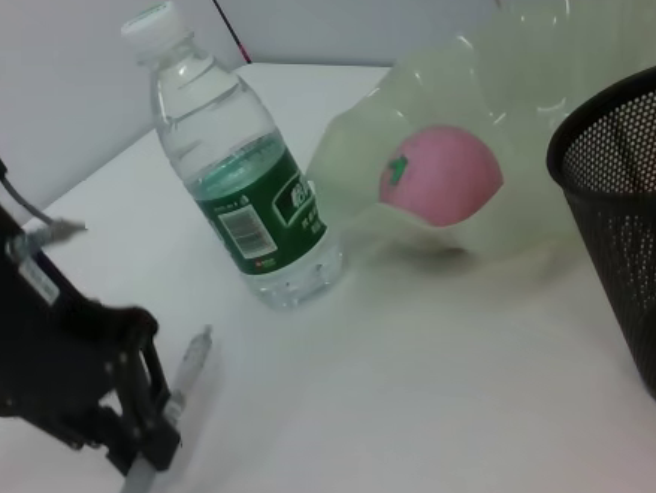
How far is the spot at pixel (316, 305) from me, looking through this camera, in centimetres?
Roughly 50.7 cm from the viewpoint.

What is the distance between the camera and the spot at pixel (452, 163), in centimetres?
45.5 cm from the camera.

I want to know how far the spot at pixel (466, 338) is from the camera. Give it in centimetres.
Its depth is about 42.6 cm.

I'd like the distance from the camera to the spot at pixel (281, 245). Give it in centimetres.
The depth is 48.8 cm.

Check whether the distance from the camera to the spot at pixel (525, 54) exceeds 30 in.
No

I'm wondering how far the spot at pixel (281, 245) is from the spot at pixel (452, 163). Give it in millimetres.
About 102 mm, straight-line.

